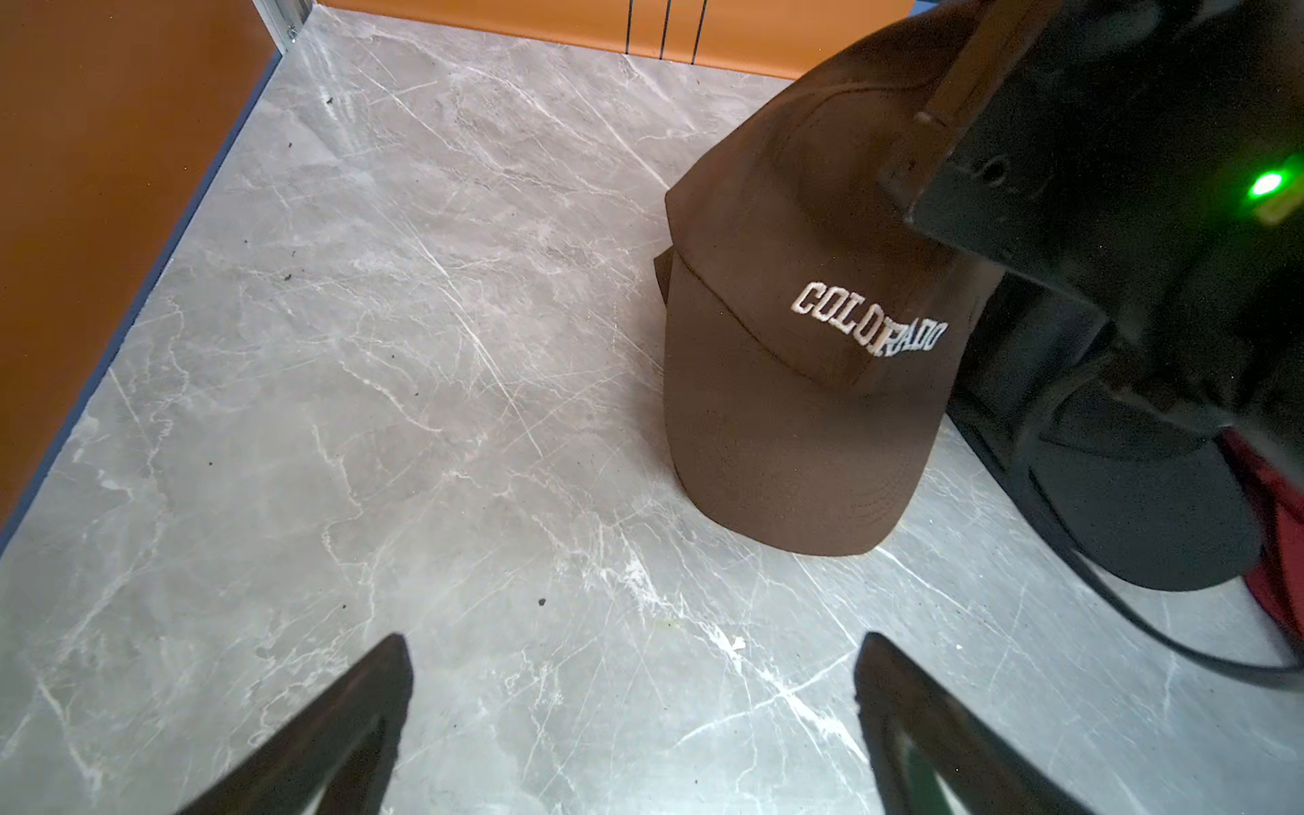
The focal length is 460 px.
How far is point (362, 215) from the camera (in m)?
0.350
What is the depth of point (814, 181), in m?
0.198
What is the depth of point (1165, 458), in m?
0.289
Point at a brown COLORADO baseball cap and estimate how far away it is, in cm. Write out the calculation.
Position in the image: (822, 310)
Edge pixels: (817, 67), (843, 554)
Span in the image = sqrt((843 - 817)^2 + (554 - 67)^2) = 488 px
Real span ≈ 23.3 cm
Depth = focal length * real span / span in the image = 460 * 23.3 / 488 = 22.0 cm
